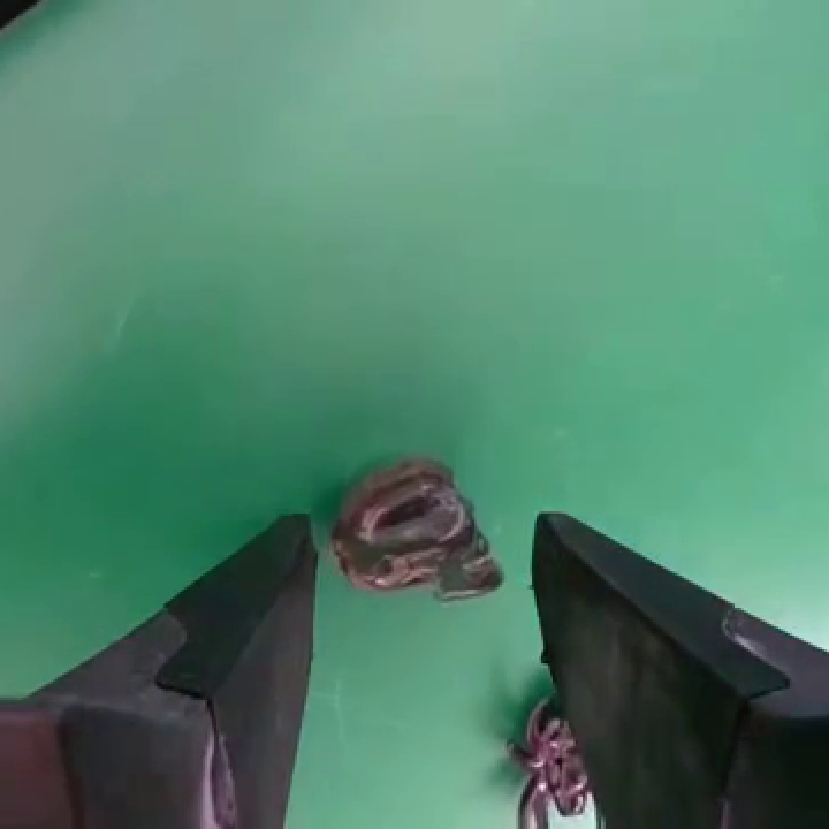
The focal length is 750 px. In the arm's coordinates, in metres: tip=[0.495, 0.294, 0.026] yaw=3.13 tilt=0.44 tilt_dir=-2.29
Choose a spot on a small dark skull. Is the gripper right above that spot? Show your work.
Small dark skull: at (413, 530)
Spot straight below the gripper: (423, 550)
Error right in the image ≈ -0.003 m
Error up in the image ≈ 0.004 m
Image right, in the arm's axes = (cos(yaw), sin(yaw)) = (cos(3.13), sin(3.13)) = (-1.000, 0.012)
Image up, in the arm's axes = (-sin(yaw), cos(yaw)) = (-0.012, -1.000)
Move = error right · image right + error up · image up = -0.003 · (-1.000, 0.012) + 0.004 · (-0.012, -1.000) = (0.003, -0.004) m
Target = tip + move = (0.495, 0.294) + (0.003, -0.004) = (0.498, 0.290) m
Distance to move = √(0.003² + (-0.004)²) = 0.005 m
Lined up (within 0.02 m)? 0.005 < 0.02, so yes
